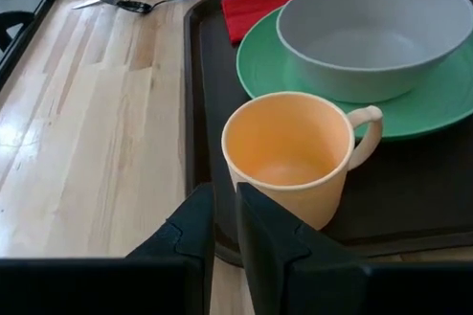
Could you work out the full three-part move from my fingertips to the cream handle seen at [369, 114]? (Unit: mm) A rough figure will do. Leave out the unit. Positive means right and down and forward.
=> 107, -2, 113
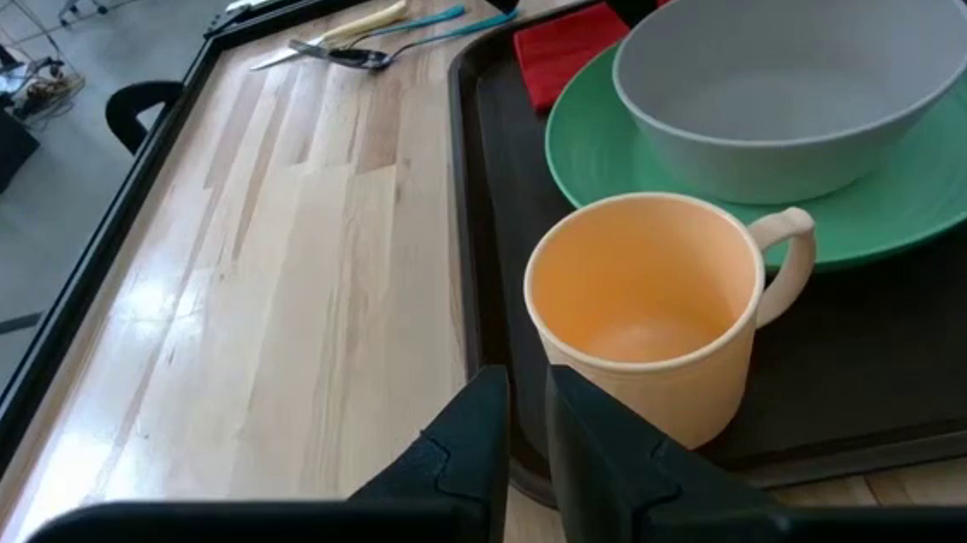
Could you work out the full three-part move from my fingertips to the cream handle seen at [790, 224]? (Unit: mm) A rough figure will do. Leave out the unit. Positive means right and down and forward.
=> 111, -8, 120
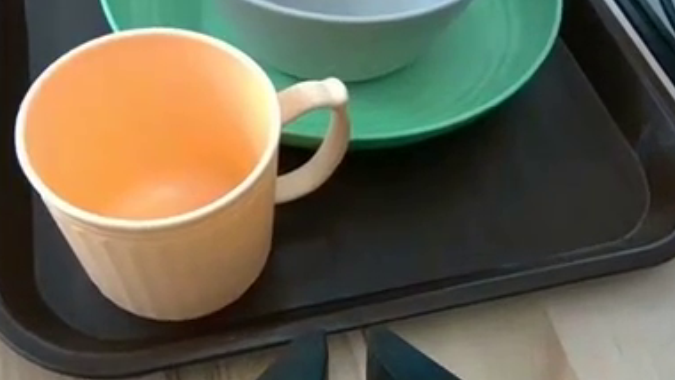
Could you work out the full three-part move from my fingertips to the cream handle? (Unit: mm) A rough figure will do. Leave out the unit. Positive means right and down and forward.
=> -4, -40, 128
